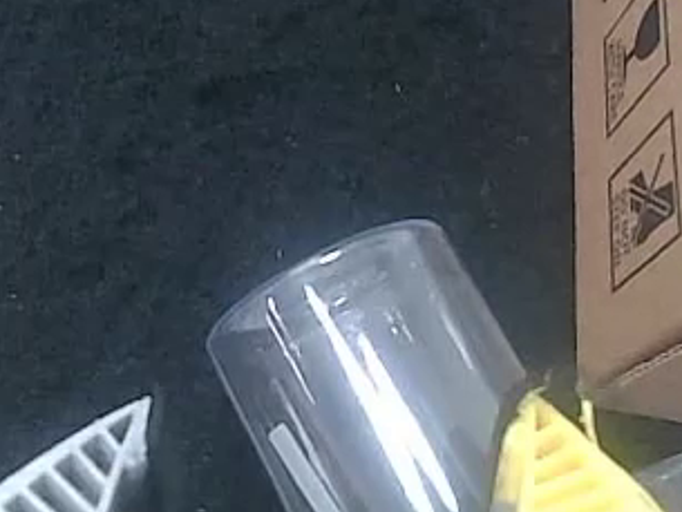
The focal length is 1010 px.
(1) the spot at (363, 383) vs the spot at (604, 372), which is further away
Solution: spot at (604, 372)
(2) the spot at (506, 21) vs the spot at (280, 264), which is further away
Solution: spot at (506, 21)
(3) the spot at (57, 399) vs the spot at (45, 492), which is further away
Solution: spot at (57, 399)
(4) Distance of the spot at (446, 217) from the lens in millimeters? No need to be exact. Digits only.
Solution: 206
